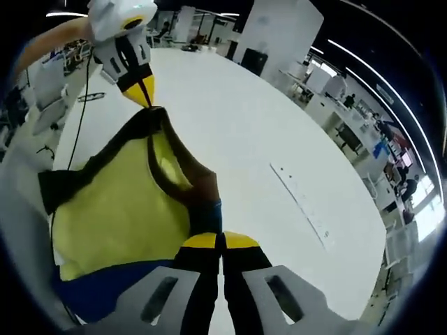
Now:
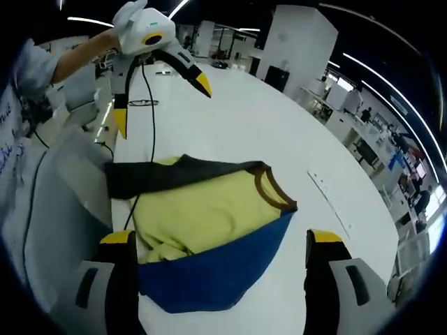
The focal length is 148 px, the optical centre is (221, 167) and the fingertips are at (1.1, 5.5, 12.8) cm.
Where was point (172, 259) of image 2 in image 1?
[66, 280]
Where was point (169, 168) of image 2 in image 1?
[83, 174]
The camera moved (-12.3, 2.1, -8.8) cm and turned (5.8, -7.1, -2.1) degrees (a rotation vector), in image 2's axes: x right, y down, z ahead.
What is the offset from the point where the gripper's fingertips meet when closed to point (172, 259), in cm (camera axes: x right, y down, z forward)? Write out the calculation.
In image 1: (66, 280)
Lens distortion: too large to triangulate
Depth by eye ≈ 17.6 cm
Right of the camera ≈ -7.0 cm
Down from the camera ≈ 13.3 cm
From the fingertips = (right, down, depth) - fingertips = (-7.0, 13.3, 17.6) - (1.1, 5.5, 12.8) = (-8.1, 7.8, 4.8) cm
If I closed now, would that point be between the fingertips? no
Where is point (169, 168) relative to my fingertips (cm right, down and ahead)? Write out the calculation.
In image 1: (83, 174)
Lens distortion: too large to triangulate
Depth by eye ≈ 32.9 cm
Right of the camera ≈ -12.1 cm
Down from the camera ≈ 0.2 cm
From the fingertips = (right, down, depth) - fingertips = (-12.1, 0.2, 32.9) - (1.1, 5.5, 12.8) = (-13.2, -5.3, 20.1) cm
If I closed now, would that point be between the fingertips? no
